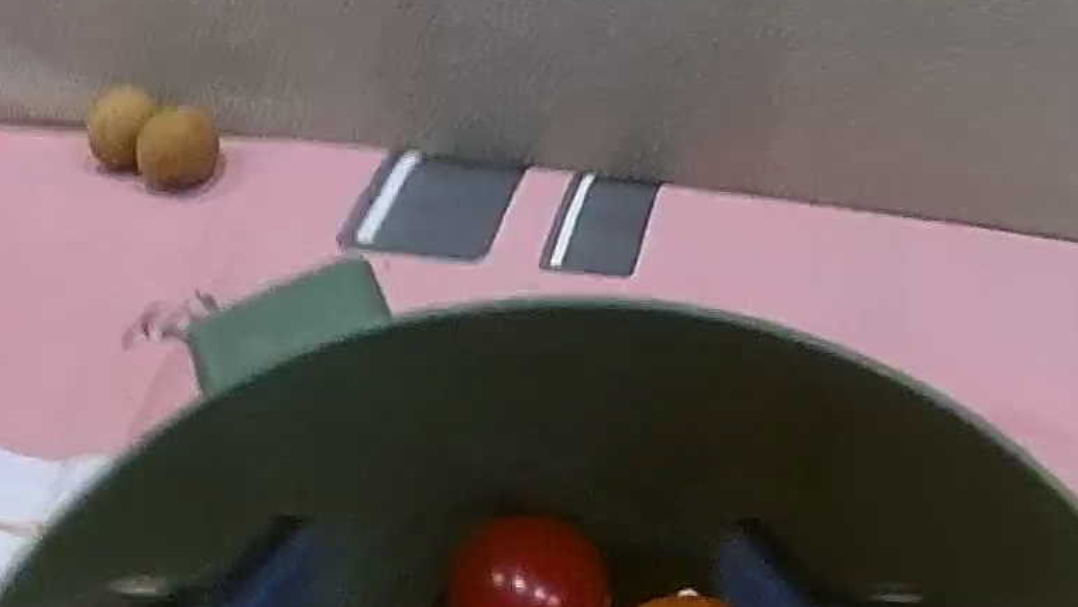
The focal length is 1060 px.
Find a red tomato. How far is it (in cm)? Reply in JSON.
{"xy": [527, 596], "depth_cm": 17.6}
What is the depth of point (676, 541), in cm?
18.9
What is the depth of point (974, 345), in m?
0.24
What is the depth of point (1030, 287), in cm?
25.1
